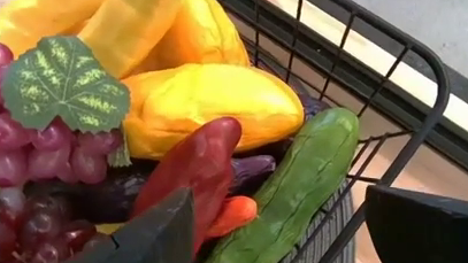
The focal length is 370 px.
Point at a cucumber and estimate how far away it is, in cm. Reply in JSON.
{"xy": [282, 200], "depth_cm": 19.5}
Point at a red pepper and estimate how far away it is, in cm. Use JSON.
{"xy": [189, 164], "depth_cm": 17.3}
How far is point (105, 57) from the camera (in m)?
0.21
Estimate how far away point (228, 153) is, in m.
0.17
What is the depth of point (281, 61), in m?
0.30
